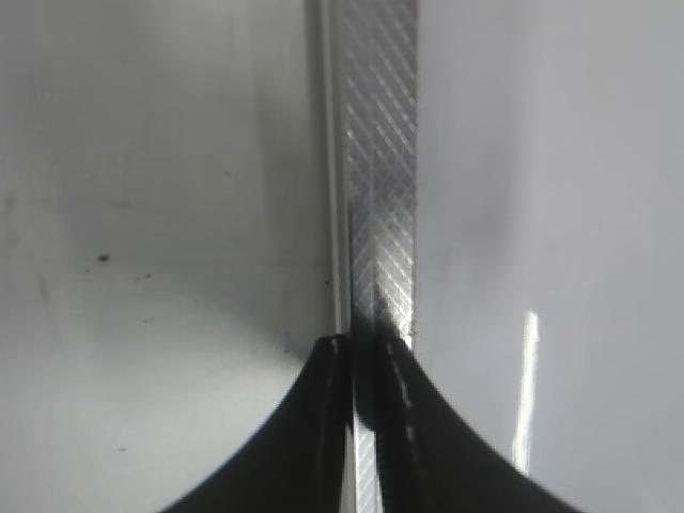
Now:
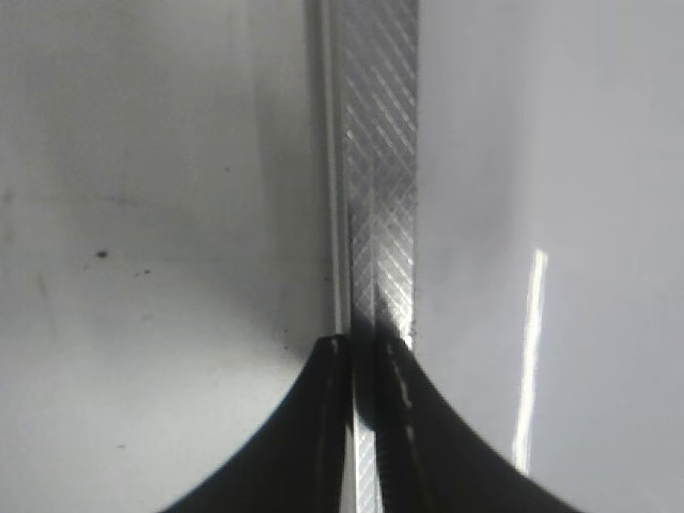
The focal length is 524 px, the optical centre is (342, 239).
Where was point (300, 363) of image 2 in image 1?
[300, 365]
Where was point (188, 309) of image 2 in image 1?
[188, 312]
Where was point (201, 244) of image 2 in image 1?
[201, 247]
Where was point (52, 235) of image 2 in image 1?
[52, 239]
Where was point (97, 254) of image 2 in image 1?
[98, 259]
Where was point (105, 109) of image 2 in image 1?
[104, 112]
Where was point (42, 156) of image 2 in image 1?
[41, 159]
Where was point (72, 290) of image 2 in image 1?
[71, 293]
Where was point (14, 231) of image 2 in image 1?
[13, 234]
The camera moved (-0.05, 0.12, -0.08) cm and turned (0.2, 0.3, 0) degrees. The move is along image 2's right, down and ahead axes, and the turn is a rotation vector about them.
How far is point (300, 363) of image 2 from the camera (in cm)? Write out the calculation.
In image 1: (300, 365)
Lens distortion: small
With the camera's turn undone = (300, 365) rotated by (-0.2, -0.3, 0) degrees = (297, 367)
Disparity in y = 367 - 363 = 4 px, too small to triangulate
Depth: about 14.2 cm
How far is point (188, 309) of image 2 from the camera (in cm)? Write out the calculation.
In image 1: (188, 312)
Lens distortion: small
With the camera's turn undone = (188, 312) rotated by (-0.2, -0.3, 0) degrees = (185, 314)
Disparity in y = 314 - 309 = 5 px, too small to triangulate
Depth: about 13.0 cm
